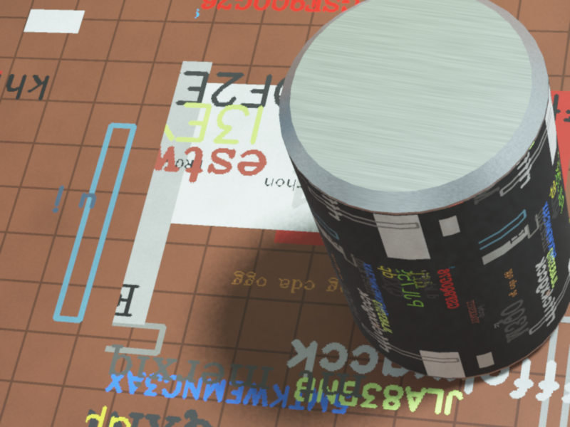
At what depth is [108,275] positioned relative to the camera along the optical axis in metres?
0.573

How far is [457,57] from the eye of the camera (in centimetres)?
45.2

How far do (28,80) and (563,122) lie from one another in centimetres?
20.1

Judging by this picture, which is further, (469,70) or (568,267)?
(568,267)

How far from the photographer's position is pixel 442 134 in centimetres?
44.0

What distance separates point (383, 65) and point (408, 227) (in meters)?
0.047

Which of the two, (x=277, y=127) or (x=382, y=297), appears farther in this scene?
(x=277, y=127)

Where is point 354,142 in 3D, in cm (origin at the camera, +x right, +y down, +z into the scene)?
(1.9, -1.9, 44.5)

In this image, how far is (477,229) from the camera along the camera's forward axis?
1.467ft

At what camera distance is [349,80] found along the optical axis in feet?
1.496

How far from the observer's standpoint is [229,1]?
24.56 inches

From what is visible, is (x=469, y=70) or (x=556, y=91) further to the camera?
(x=556, y=91)

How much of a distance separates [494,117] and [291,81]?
5.9cm

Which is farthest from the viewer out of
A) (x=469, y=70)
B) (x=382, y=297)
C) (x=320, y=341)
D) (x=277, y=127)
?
(x=277, y=127)

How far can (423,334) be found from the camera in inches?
19.55

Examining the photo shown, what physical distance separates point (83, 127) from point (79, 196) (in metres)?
0.029

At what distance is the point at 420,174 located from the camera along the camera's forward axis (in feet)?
1.429

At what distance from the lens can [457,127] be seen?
44.0 cm

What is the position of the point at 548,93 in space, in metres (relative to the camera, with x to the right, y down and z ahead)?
(0.071, -0.032, 0.446)

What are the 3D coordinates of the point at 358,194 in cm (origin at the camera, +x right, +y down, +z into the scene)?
(1.9, -0.5, 43.8)

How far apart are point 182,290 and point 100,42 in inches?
4.57

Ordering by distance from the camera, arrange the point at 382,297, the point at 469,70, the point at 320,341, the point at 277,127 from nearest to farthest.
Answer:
the point at 469,70 → the point at 382,297 → the point at 320,341 → the point at 277,127

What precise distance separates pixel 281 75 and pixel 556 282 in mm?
147
